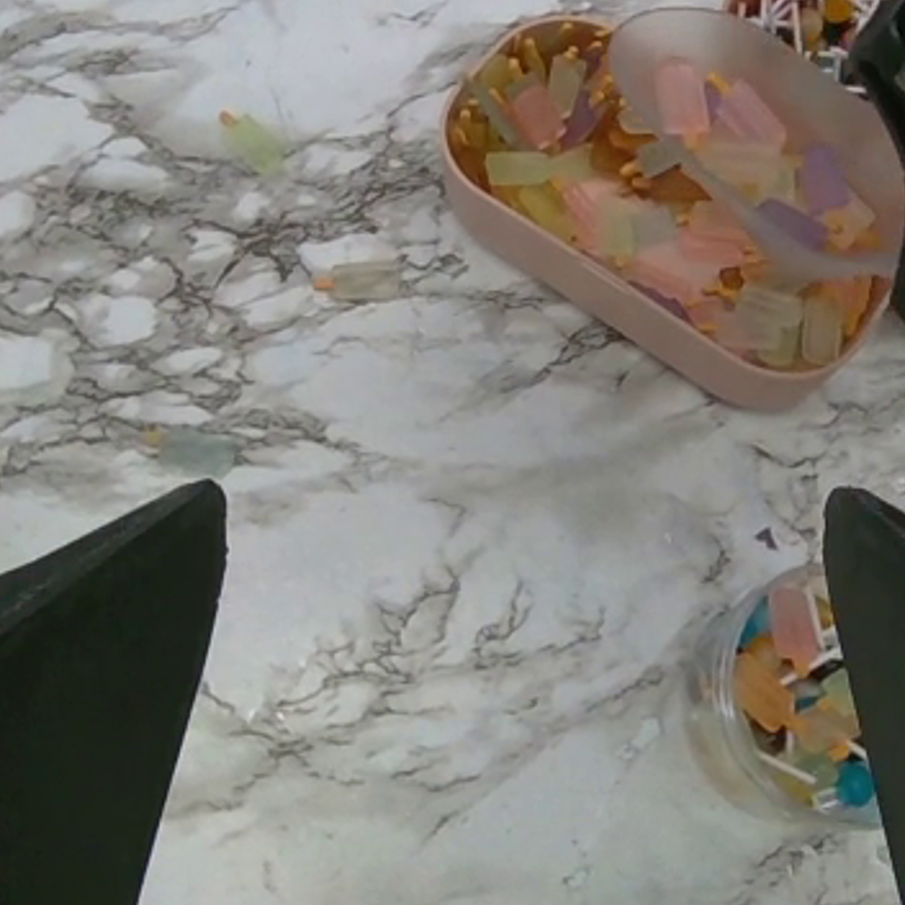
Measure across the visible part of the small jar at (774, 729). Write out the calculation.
Real span ≈ 7.8 cm
Endpoints: (743, 599), (797, 824)
Span in the image = √((797 − 743)² + (824 − 599)²) = 231 px
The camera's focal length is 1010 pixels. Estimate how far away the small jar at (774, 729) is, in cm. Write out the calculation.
Distance = focal length × real span / span in the image = 1010 × 7.8 / 231 = 34.1 cm
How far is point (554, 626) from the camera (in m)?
0.374
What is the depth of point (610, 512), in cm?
39.2
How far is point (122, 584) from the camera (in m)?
0.114
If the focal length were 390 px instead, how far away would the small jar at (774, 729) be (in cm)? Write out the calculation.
Distance = focal length × real span / span in the image = 390 × 7.8 / 231 = 13.2 cm
